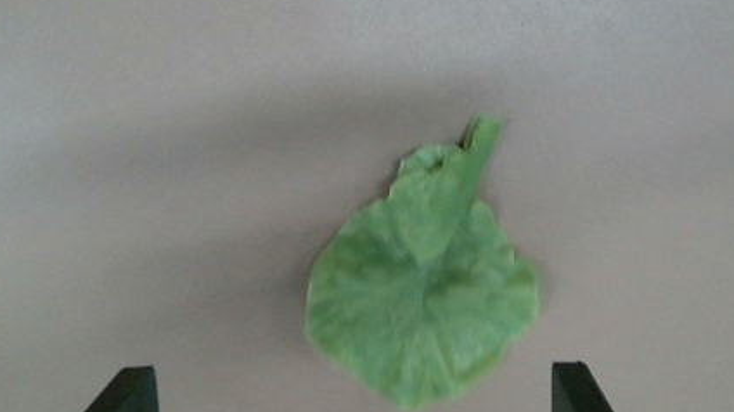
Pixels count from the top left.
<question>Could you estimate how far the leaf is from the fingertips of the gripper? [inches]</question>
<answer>7.0 inches</answer>
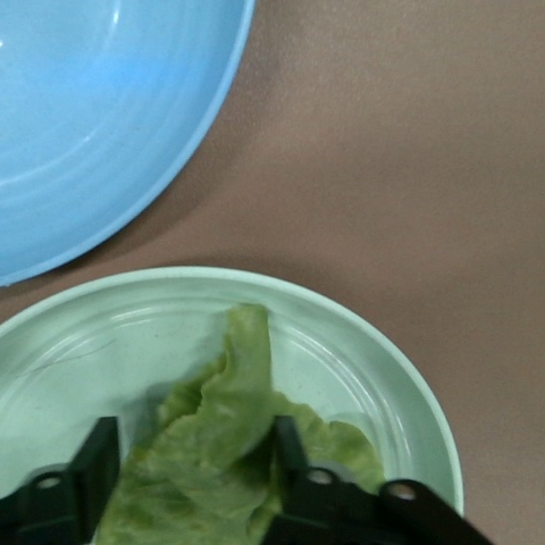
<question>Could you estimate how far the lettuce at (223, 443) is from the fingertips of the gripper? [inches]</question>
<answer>0.8 inches</answer>
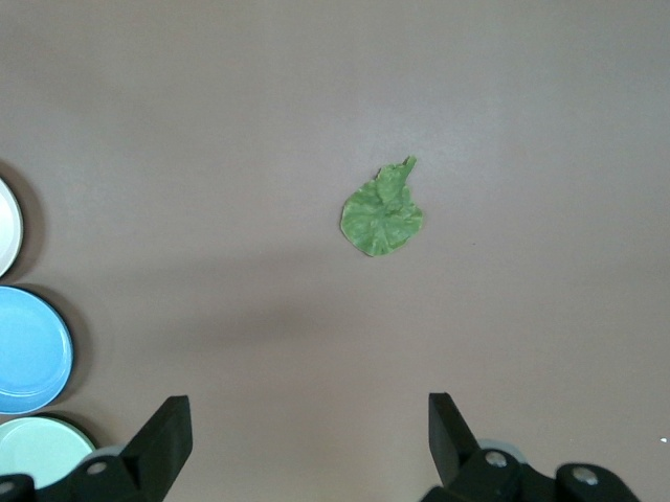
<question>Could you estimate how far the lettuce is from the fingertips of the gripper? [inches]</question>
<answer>17.4 inches</answer>
